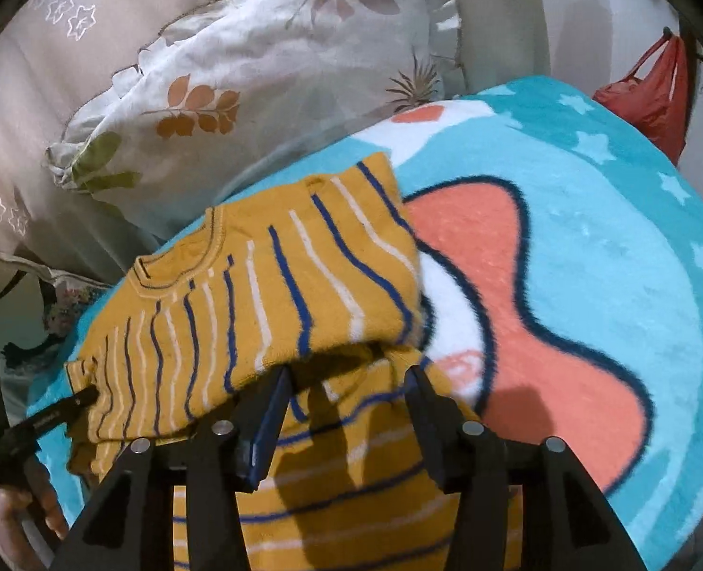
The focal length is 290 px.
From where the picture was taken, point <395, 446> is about 0.118 m away.
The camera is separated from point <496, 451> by 0.061 m.
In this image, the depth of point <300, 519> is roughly 0.112 m.
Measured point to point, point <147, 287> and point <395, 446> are 0.282 m apart.
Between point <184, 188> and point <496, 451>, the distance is 0.335 m.
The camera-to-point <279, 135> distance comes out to 0.261 m.
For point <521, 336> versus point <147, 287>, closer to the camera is point <521, 336>.
